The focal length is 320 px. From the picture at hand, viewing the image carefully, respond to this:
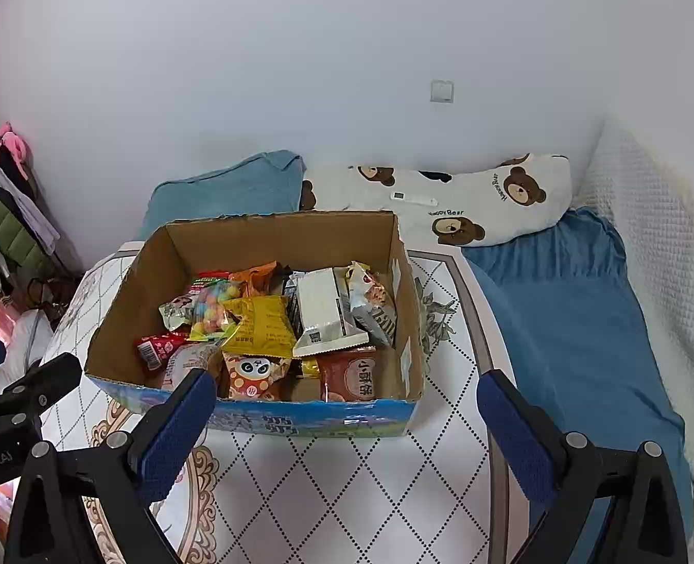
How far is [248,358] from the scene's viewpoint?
33.8 centimetres

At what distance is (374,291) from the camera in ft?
1.253

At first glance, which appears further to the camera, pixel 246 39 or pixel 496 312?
pixel 246 39

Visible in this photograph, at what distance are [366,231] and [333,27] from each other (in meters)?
0.832

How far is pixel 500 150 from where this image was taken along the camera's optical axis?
1.058 meters

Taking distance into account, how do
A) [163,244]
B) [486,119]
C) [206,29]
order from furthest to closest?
[486,119] → [206,29] → [163,244]

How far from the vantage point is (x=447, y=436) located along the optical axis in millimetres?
309

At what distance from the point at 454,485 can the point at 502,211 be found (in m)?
0.919

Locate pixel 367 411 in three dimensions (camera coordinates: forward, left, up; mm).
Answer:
(244, -16, -105)

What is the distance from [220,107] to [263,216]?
0.883 m

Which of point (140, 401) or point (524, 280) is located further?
point (524, 280)

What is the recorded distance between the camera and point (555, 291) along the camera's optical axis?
83.1 centimetres

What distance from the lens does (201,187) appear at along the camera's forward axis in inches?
45.62

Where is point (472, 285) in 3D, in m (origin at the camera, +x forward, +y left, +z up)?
(0.464, -0.191, -0.006)

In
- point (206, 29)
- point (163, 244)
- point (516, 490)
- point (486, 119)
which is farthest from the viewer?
point (486, 119)

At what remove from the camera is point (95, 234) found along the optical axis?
1434 mm

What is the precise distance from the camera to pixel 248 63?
2.851ft

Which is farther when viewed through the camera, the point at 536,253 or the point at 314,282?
the point at 536,253

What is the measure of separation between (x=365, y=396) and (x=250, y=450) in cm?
14.2

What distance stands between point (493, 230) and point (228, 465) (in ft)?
3.223

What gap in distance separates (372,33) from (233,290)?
0.926 metres

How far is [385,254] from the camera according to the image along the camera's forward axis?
0.449 m

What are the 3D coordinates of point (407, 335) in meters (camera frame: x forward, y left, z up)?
(0.330, -0.064, -0.056)
